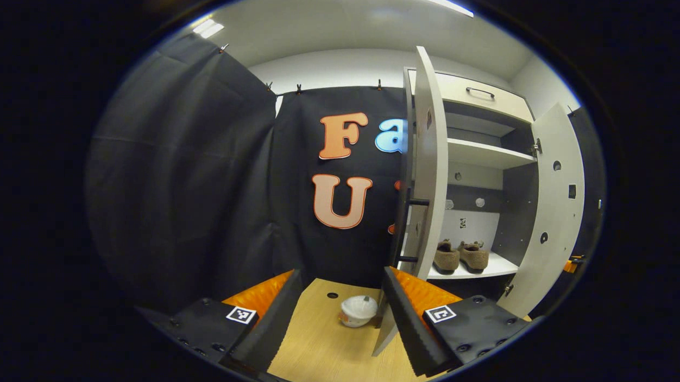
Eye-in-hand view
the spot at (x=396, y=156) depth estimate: 80.3 centimeters
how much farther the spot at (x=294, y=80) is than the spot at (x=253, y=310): 102.8 centimeters
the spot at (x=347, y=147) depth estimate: 88.1 centimeters
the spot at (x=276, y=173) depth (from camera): 93.3 centimeters
